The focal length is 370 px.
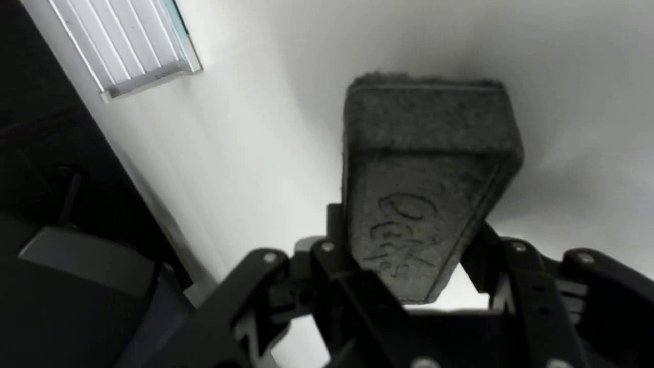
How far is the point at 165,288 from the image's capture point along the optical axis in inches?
36.37

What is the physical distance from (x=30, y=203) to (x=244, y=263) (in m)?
1.516

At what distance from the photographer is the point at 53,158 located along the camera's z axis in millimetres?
1268

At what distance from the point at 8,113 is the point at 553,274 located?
1511mm

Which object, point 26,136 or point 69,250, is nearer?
point 69,250

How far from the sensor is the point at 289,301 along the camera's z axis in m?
0.116

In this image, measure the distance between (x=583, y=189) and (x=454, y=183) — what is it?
0.184ft

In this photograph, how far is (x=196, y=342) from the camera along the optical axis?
0.084 m

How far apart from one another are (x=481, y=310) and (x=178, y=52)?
0.294 meters

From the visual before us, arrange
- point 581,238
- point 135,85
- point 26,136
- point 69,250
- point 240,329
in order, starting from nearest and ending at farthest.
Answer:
1. point 240,329
2. point 581,238
3. point 135,85
4. point 69,250
5. point 26,136

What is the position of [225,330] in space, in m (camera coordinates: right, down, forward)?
(-0.024, 0.034, 0.087)

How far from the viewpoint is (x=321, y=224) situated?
30.7 centimetres

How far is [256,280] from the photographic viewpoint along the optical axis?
10.5 centimetres

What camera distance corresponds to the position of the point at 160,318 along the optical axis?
3.113 ft

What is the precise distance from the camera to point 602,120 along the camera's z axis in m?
0.112

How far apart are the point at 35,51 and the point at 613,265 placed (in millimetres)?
1495

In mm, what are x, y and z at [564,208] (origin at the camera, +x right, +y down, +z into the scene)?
(85, 8, 137)

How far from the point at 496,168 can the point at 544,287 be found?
3.3 centimetres

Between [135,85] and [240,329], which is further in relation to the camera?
[135,85]

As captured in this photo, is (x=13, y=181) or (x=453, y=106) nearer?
(x=453, y=106)

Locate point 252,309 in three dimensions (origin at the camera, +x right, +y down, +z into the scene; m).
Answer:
(-0.020, 0.032, 0.097)

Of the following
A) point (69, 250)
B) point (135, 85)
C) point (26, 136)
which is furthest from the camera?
point (26, 136)

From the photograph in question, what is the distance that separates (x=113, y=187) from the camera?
1406 millimetres
